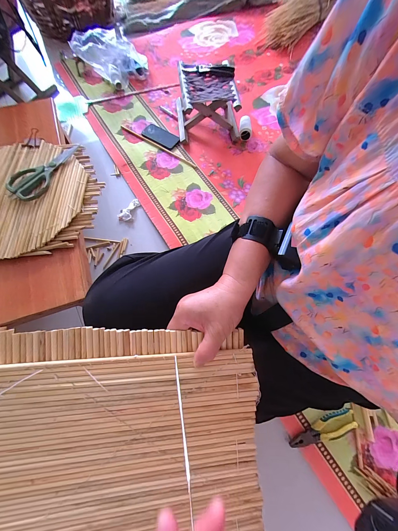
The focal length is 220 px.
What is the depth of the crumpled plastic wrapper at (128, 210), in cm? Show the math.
Opposite edges: (119, 220), (139, 202)
Real span across the line of sight: about 10.3 cm
Span in the image = sqrt((139 - 119)^2 + (220 - 202)^2) = 27 px
Distance = focal length * real span / span in the image = 220 * 10.3 / 27 = 83.9 cm
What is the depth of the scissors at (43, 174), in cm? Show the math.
Opposite edges: (5, 184), (78, 150)
Real span across the line of sight: about 20.5 cm
Span in the image = sqrt((78 - 5)^2 + (184 - 150)^2) = 81 px
Distance = focal length * real span / span in the image = 220 * 20.5 / 81 = 55.7 cm
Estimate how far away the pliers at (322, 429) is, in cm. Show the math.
Opposite edges: (289, 440), (354, 419)
Real span across the line of sight: about 18.5 cm
Span in the image = sqrt((354 - 289)^2 + (440 - 419)^2) = 68 px
Distance = focal length * real span / span in the image = 220 * 18.5 / 68 = 59.9 cm
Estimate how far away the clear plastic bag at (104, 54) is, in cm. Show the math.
Opposite edges: (83, 32), (142, 78)
Real span across the line of sight: about 33.2 cm
Span in the image = sqrt((142 - 83)^2 + (78 - 32)^2) = 75 px
Distance = focal length * real span / span in the image = 220 * 33.2 / 75 = 97.4 cm
